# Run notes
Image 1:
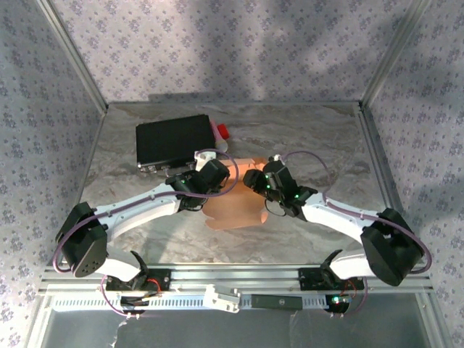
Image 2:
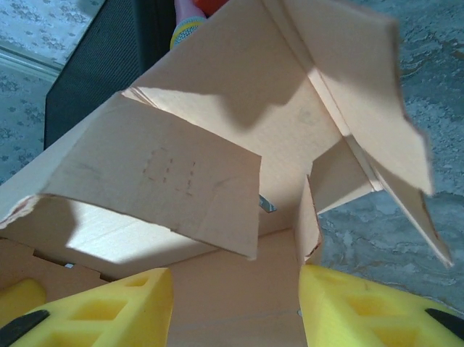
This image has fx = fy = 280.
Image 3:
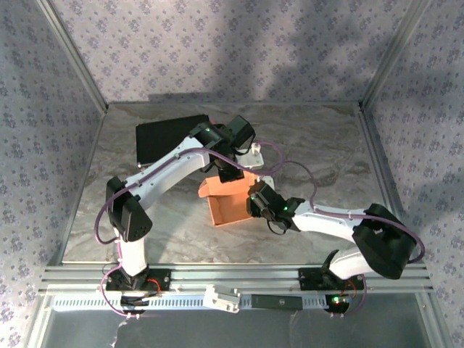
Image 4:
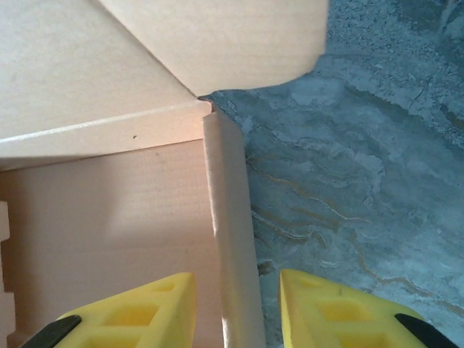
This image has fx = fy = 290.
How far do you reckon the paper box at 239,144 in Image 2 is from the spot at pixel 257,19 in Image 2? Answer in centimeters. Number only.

4.1

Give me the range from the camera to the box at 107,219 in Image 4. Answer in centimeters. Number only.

14.8

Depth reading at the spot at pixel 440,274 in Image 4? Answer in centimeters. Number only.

11.5

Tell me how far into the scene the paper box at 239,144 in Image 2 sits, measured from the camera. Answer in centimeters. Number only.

9.9

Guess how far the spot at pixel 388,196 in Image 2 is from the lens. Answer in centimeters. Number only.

16.6

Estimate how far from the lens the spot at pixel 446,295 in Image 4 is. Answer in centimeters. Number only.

11.3

